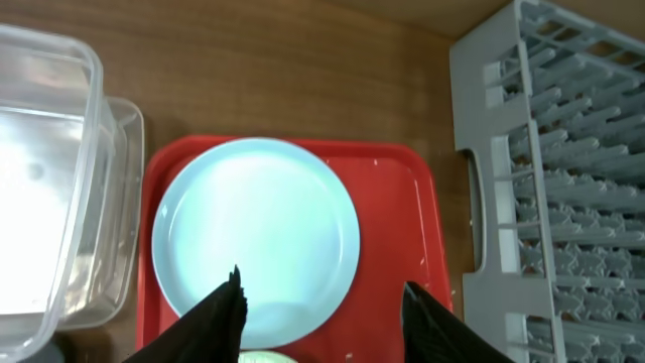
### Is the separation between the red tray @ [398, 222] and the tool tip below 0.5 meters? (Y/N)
Y

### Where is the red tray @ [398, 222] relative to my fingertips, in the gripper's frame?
right: 0.085 meters, down: 0.128 meters, forward: 0.238 meters

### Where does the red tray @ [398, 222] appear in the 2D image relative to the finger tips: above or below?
above

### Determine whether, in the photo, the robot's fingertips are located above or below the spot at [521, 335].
above

